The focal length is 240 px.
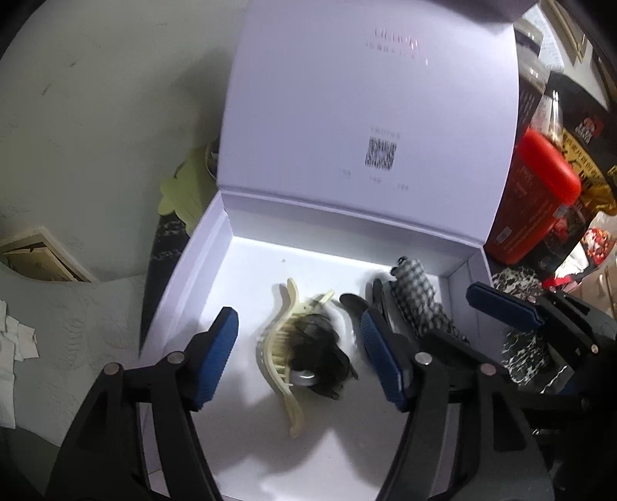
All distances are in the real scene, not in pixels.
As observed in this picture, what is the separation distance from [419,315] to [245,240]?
15.9 cm

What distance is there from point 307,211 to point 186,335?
12.4 centimetres

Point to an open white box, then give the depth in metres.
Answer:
(247, 262), 0.199 metres

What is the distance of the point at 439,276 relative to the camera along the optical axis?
20.1 centimetres

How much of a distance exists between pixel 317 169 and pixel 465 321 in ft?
0.56

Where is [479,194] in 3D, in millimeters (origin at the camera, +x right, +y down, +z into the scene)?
(137, -40, 141)

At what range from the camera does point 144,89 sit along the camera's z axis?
20.0cm

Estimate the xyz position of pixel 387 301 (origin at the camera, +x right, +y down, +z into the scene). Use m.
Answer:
(0.072, 0.045, 0.185)

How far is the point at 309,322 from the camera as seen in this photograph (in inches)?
6.02

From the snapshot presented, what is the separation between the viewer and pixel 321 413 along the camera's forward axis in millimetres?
135

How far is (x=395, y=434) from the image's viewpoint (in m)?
0.12

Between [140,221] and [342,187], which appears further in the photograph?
[140,221]

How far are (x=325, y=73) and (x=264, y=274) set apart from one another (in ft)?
0.53

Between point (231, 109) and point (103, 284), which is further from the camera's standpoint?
point (103, 284)

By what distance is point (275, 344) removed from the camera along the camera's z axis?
0.15m

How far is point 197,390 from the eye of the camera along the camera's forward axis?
61 mm

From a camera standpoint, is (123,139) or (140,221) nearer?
(123,139)

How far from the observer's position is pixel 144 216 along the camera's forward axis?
14.66 inches
